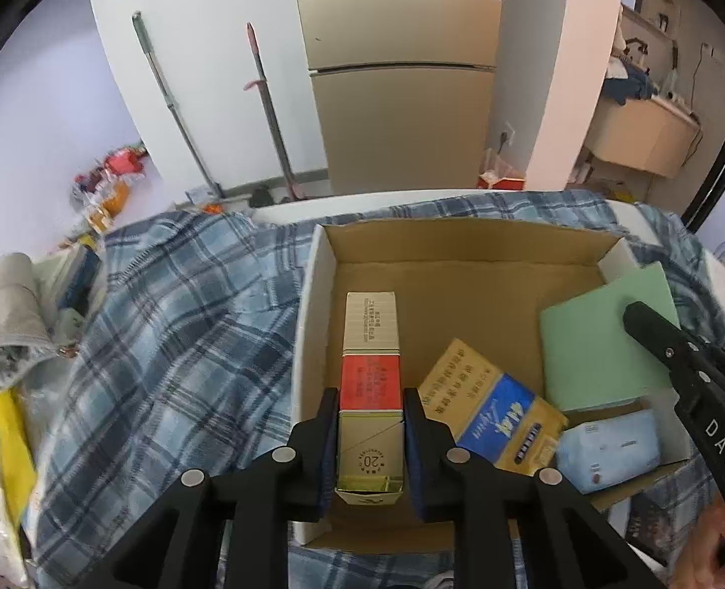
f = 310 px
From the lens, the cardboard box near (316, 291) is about 17.5 centimetres away.
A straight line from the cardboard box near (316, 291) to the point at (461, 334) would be 9.5 centimetres long.
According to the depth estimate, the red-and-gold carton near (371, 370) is 11.3 centimetres from the camera.
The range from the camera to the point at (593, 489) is 10.5 centimetres.
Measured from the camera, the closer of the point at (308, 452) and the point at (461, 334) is the point at (308, 452).
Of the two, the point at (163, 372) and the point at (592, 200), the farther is the point at (592, 200).
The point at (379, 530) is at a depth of 12.6 centimetres.
